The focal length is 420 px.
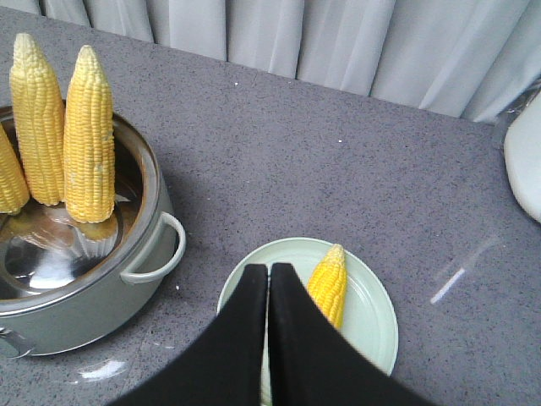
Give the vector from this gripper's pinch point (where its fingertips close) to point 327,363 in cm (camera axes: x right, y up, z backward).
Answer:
(1.0, 0.1, 5.0)

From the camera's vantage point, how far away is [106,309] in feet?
1.264

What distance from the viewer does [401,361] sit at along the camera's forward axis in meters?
0.451

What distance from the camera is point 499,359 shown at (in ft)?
1.515

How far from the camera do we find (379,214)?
1.843 ft

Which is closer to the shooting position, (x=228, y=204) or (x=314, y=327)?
(x=314, y=327)

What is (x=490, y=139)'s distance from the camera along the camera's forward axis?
0.655 m

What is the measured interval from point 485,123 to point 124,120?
550 millimetres

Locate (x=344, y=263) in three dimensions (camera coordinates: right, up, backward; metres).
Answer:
(0.085, -0.084, -0.467)

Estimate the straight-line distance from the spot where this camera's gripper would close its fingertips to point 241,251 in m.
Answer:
0.396

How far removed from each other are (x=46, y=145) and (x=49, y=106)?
0.137 ft

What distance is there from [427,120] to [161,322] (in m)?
0.497

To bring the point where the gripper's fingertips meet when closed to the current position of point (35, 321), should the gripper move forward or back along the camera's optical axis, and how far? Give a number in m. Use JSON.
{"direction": "forward", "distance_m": 0.223}

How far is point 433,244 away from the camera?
0.540 metres

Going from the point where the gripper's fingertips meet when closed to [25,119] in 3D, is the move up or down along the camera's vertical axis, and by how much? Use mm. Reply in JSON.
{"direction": "up", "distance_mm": 97}

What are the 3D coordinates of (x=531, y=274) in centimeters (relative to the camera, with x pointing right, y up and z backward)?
(32.8, -10.7, -52.6)

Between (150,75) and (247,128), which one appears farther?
(150,75)

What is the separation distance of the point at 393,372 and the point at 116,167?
1.242 ft

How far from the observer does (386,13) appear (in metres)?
0.576

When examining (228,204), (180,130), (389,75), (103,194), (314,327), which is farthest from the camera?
(389,75)

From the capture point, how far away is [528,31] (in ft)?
1.828

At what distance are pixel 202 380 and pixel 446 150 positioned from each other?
64.4cm

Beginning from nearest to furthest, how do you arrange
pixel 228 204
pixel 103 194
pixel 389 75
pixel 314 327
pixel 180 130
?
pixel 314 327 → pixel 103 194 → pixel 228 204 → pixel 180 130 → pixel 389 75

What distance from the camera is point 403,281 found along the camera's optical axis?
50.7cm

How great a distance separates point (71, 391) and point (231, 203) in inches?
10.55

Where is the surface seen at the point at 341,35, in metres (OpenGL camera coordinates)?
(0.111, 0.231, -0.633)
